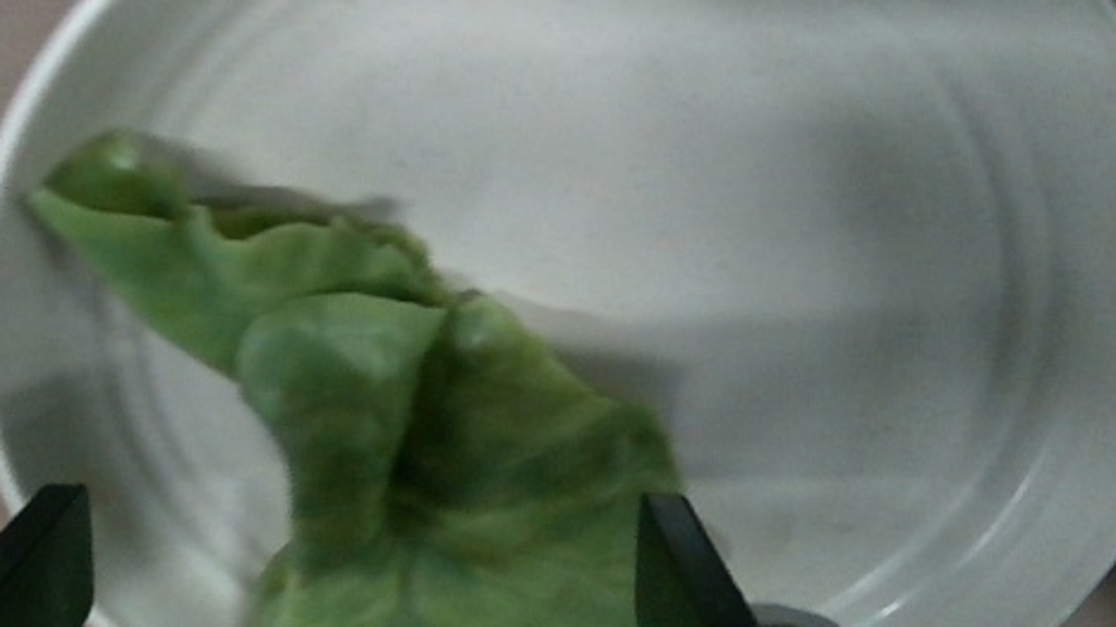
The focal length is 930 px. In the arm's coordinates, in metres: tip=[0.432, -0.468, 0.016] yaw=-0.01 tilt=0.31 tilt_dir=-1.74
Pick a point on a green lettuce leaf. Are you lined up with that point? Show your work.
Green lettuce leaf: at (468, 482)
Going straight down, the gripper lands at: (366, 538)
Gap right in the picture ≈ 0.018 m
Gap up in the picture ≈ 0.009 m
Picture right, in the arm's axes = (cos(yaw), sin(yaw)) = (cos(-0.01), sin(-0.01)) = (1.000, -0.010)
Picture up, in the arm's axes = (-sin(yaw), cos(yaw)) = (0.010, 1.000)
Move = gap right × picture right + gap up × picture up = 0.018 × (1.000, -0.010) + 0.009 × (0.010, 1.000) = (0.018, 0.009) m
New position = tip + move = (0.432, -0.468) + (0.018, 0.009) = (0.450, -0.459) m
Length of the move = √(0.018² + 0.009²) = 0.02012 m
Lined up (within 0.02 m)? 0.02012 ≥ 0.02, so no
